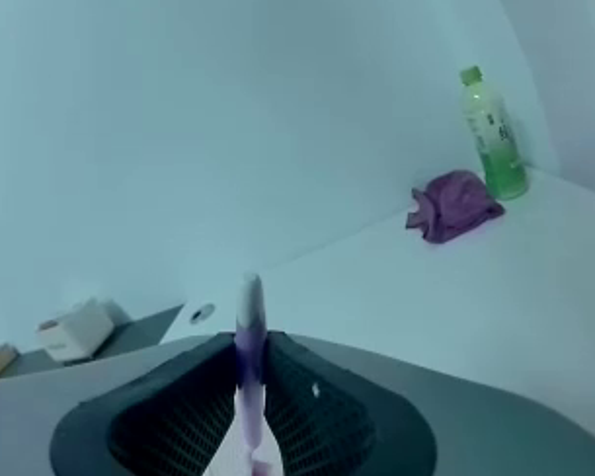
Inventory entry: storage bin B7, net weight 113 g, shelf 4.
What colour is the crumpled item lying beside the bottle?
Purple
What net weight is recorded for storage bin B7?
The recorded net weight is 113 g.
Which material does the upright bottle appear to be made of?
Clear plastic
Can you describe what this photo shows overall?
A dark gripper with ridged fingers points towards a pale surface beside a plain wall, with a slim white and purple item between its fingers. A bottle with a green cap stands near the wall next to a crumpled purple cloth-like item. A small white box-like object sits off to the left.
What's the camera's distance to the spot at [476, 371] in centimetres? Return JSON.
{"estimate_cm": 24.4}
